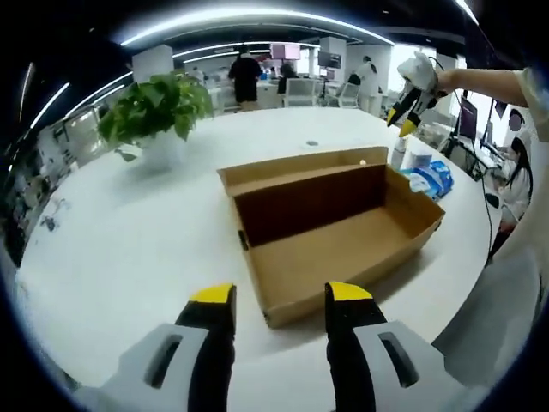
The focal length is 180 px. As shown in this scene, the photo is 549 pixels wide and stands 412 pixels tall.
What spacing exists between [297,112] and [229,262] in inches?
36.05

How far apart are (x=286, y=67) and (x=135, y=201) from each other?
2.71 meters

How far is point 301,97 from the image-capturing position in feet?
7.87

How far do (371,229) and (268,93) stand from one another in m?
2.97

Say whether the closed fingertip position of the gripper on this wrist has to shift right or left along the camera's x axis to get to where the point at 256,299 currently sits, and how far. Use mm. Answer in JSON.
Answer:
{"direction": "left", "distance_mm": 30}

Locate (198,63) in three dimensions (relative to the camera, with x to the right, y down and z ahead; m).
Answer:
(-2.542, -4.306, 3.874)

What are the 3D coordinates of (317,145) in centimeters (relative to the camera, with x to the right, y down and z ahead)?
(11.9, -19.2, 56.2)

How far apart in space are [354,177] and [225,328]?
288 millimetres

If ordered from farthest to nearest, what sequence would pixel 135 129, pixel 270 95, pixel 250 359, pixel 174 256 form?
pixel 270 95 → pixel 135 129 → pixel 174 256 → pixel 250 359

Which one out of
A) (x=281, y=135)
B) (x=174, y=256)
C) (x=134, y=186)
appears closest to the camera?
(x=174, y=256)

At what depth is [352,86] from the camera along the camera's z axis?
2.63 meters

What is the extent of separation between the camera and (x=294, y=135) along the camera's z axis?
2.070 ft

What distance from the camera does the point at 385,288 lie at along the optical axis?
0.21 meters

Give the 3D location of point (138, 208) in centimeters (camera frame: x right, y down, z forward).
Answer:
(-34.7, 0.9, 34.0)

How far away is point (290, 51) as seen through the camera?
2.45 metres

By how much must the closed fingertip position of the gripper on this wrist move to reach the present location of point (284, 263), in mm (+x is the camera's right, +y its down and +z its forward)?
(7, 35, 126)

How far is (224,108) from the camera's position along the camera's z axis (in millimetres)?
2673

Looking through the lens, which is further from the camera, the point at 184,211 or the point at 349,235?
the point at 184,211

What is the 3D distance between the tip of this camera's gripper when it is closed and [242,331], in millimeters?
124

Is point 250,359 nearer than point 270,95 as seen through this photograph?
Yes

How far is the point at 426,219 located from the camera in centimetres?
23.4

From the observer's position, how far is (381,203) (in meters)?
0.34

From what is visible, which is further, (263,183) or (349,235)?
(263,183)

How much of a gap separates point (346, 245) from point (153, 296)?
314 mm

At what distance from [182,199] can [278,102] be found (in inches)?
113.60

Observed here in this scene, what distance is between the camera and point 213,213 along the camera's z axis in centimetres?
32.9

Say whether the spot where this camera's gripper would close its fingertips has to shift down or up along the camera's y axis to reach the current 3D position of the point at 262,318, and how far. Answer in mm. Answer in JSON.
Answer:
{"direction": "down", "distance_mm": 90}
